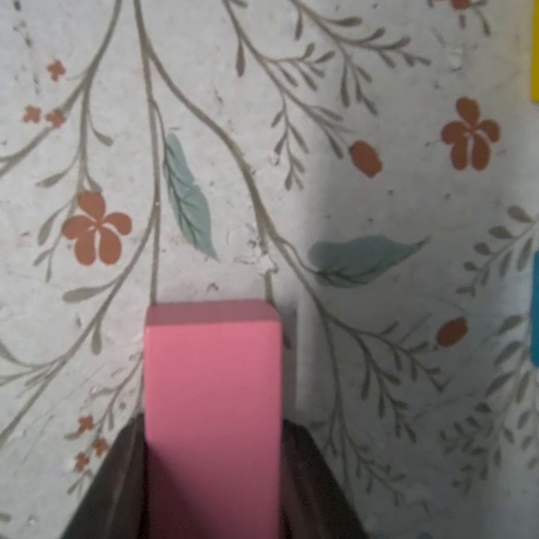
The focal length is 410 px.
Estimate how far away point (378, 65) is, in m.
0.101
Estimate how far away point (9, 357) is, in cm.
9.3
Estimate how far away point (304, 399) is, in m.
0.104
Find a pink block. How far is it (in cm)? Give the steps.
Location: (210, 345)
Opposite edges: (148, 444), (280, 444)
Apparent size = 280 − 148 = 132 px
Physical size ≈ 2.7 cm
Distance = focal length × physical size ÷ apparent size = 410 × 2.7 ÷ 132 = 8.4 cm
